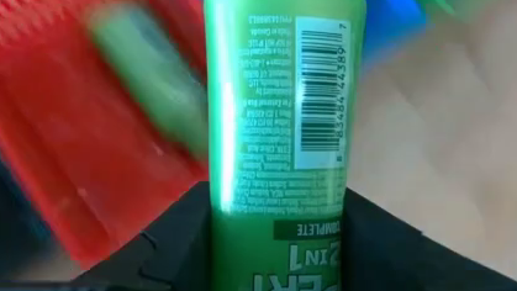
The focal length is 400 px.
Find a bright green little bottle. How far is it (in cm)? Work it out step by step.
Pixel: (284, 115)
Edge pixels: (209, 163), (347, 163)
Size in the image = 347 - 209 = 138 px
Actual size ≈ 2.9 cm
Depth = focal length × actual size / size in the image = 400 × 2.9 / 138 = 8.4 cm
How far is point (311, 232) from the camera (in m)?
0.080
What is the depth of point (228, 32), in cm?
8.1
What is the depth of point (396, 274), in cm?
6.5
